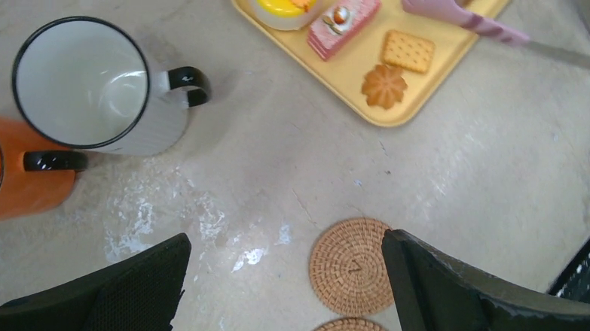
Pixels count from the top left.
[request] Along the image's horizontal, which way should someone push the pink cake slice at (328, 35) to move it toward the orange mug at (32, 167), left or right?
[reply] Left
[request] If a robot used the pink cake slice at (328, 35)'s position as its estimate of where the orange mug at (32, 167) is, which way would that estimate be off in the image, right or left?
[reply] Right
